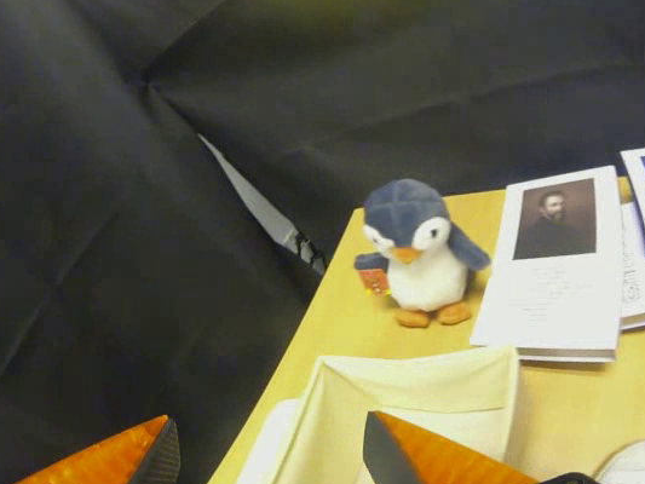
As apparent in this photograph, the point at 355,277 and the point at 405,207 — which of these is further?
the point at 355,277

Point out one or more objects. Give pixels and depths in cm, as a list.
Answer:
- plush penguin (419, 249): 41.5 cm
- storage box (329, 473): 31.7 cm

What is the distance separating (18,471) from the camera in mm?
496

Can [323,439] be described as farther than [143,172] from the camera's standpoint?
No

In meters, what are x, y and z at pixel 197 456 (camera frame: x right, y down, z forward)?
(-0.299, 0.620, 0.824)

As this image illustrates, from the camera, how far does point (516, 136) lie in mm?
559

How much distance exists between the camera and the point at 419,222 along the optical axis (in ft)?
1.329

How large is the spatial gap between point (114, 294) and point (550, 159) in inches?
34.07

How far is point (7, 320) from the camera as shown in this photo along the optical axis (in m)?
0.559

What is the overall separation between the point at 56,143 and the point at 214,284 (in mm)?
527

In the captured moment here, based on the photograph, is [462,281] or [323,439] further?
[462,281]

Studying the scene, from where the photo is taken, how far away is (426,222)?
0.404 meters

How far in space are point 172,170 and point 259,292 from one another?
42.2cm

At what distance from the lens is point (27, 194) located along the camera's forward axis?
1.998 feet

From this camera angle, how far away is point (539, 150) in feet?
1.816

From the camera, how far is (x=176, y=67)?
742 millimetres

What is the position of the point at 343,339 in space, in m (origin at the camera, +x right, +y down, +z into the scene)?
(0.034, 0.171, 0.594)

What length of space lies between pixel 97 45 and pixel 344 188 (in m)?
0.692
